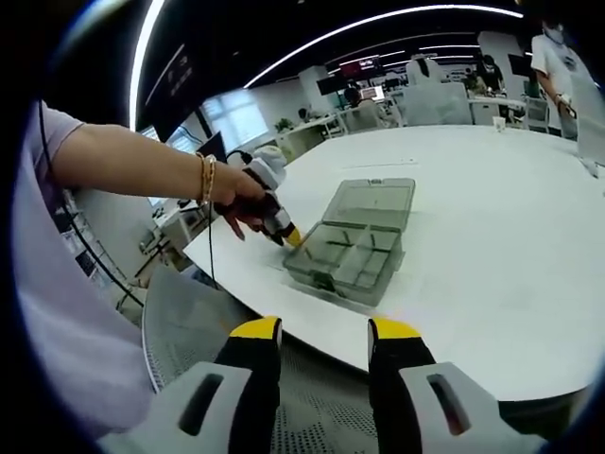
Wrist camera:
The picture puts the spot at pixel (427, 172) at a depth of 0.48m.
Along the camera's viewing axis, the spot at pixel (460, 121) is 0.89m out.
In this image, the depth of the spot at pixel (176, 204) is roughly 2.15m.
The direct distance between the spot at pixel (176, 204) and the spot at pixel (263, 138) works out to 3.50m.
